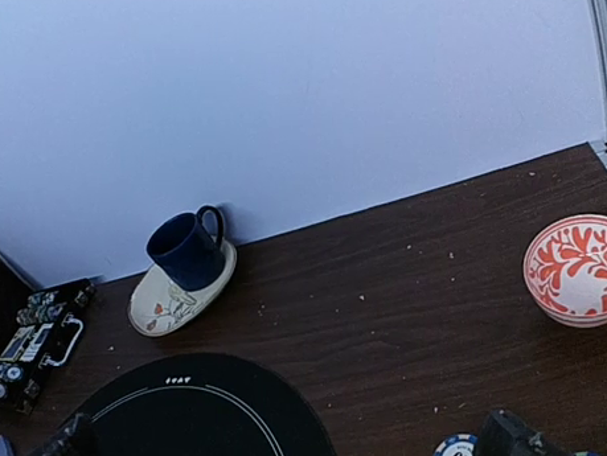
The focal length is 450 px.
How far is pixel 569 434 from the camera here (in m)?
0.288

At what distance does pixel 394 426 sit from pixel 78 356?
55.3cm

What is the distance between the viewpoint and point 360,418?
39.3 cm

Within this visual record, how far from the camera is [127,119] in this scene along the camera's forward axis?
590 mm

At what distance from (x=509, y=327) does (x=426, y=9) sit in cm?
34.3

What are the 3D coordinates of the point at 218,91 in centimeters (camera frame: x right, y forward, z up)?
(-10.7, 54.6, 17.3)

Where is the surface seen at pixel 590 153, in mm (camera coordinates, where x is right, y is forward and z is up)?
(370, 491, 91)

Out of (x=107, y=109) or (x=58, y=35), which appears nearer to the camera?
(x=58, y=35)

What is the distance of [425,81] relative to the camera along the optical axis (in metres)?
0.501

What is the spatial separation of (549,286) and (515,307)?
45 mm

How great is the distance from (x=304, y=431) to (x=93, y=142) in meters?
0.509

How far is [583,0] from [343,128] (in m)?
0.343

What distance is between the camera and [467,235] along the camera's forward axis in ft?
1.645

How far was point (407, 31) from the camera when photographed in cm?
46.4

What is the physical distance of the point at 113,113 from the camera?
58.6 cm

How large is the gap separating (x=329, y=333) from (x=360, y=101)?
0.278m

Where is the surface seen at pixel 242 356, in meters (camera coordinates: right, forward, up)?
(-0.072, 0.522, -0.154)

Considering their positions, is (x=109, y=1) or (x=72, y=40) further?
(x=72, y=40)

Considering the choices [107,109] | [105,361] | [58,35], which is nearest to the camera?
[58,35]

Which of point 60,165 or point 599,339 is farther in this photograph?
point 60,165

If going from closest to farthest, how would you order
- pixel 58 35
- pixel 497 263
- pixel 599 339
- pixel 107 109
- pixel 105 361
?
pixel 599 339 → pixel 497 263 → pixel 58 35 → pixel 107 109 → pixel 105 361

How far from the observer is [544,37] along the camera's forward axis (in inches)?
17.28

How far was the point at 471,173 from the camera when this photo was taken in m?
0.572
